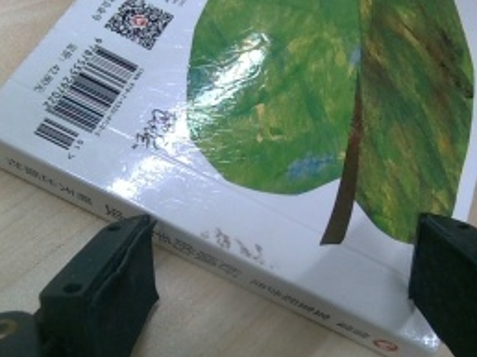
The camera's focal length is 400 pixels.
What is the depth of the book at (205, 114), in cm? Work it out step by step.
Physical size ≈ 14.1 cm
Endpoints: (17, 69), (473, 180)
Size in the image = √((473 − 17)² + (180 − 69)²) = 469 px
Depth = focal length × physical size ÷ size in the image = 400 × 14.1 ÷ 469 = 12.0 cm
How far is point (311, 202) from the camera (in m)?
0.114
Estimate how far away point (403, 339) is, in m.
0.099
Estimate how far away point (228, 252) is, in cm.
10.1
